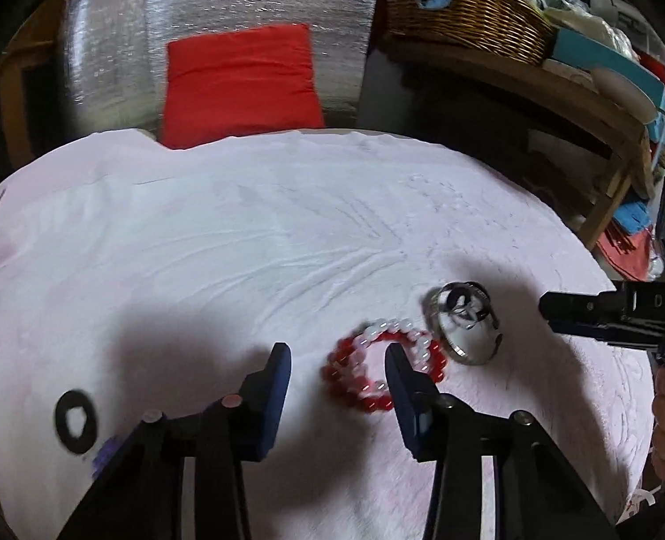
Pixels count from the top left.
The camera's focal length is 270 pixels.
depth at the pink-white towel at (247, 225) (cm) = 24.0
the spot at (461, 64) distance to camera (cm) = 43.8
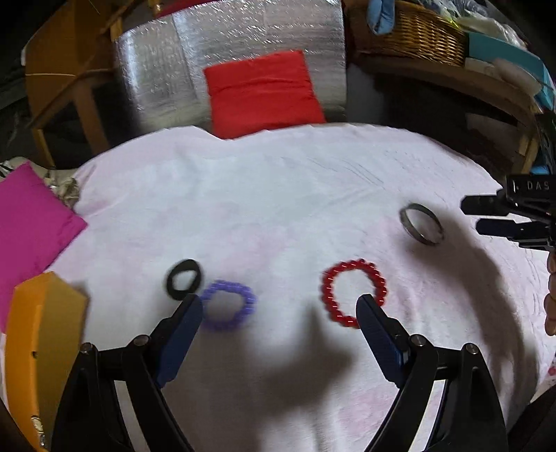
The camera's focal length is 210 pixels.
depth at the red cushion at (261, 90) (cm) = 62.6
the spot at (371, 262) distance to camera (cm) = 19.0
